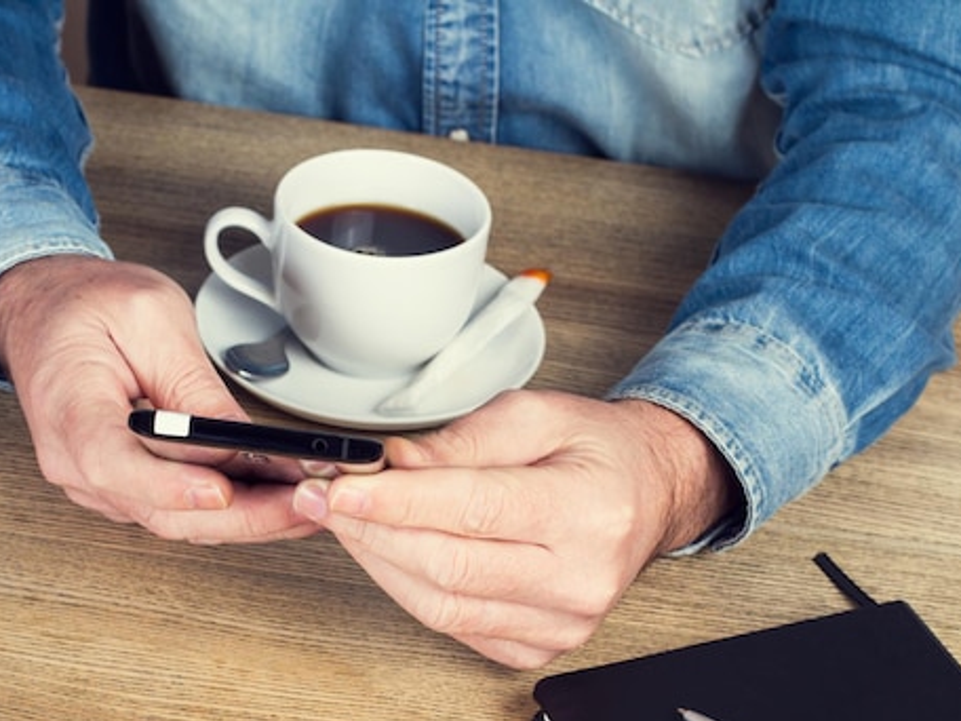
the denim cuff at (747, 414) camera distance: 89.6 centimetres
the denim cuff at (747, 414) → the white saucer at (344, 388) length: 17.1 centimetres
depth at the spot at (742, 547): 89.9 centimetres
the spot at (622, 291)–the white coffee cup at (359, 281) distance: 18.5 centimetres
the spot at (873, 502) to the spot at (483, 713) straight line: 22.0 centimetres
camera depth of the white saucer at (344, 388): 93.2 centimetres
